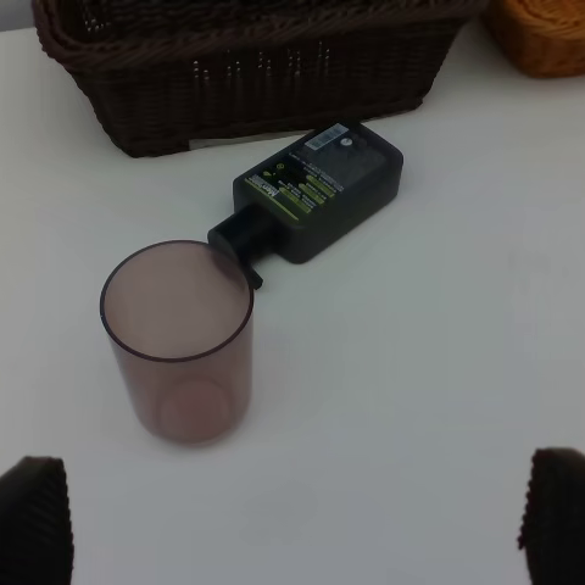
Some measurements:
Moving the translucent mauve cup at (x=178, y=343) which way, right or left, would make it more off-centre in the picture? left
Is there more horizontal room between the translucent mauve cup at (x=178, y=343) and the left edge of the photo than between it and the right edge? no
